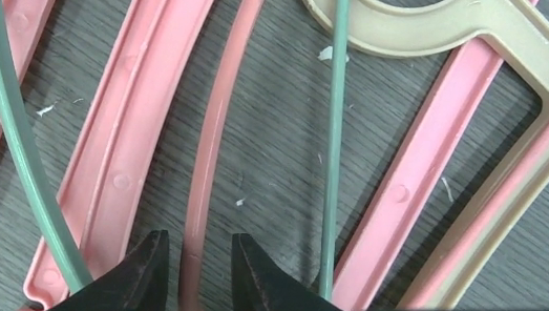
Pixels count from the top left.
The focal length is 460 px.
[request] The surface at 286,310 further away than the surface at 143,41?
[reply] No.
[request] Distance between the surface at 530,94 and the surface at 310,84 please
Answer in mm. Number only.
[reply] 80
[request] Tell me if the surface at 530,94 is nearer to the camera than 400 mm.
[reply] Yes.
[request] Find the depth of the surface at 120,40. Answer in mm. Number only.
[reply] 149
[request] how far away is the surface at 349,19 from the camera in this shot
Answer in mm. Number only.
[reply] 167
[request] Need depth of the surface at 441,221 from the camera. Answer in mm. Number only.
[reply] 176
